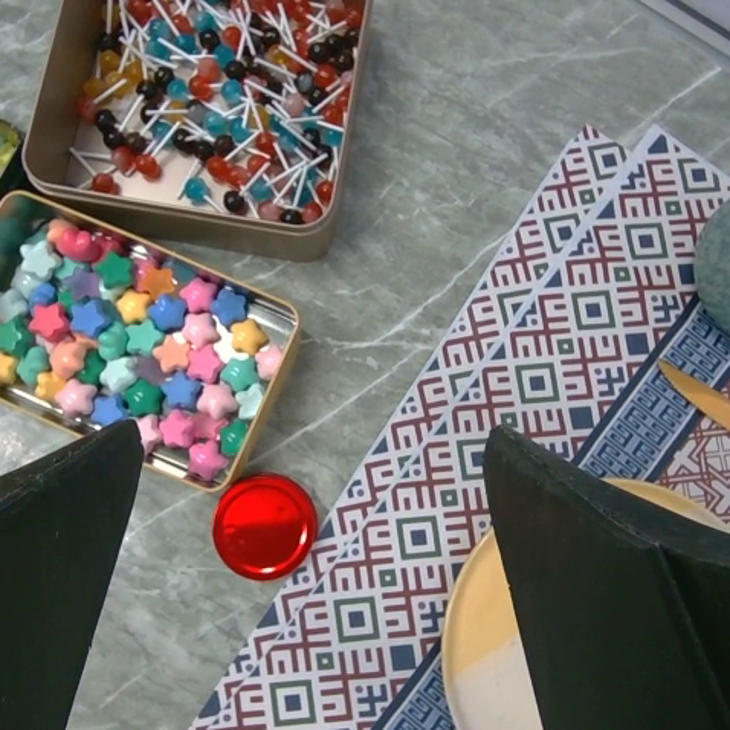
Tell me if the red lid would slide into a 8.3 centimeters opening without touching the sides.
yes

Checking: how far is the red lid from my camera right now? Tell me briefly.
The camera is 36.2 centimeters from the red lid.

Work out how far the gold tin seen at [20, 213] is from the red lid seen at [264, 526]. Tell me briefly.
About 24.1 centimeters, straight-line.

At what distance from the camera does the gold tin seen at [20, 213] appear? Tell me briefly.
It's 36.4 centimeters away.

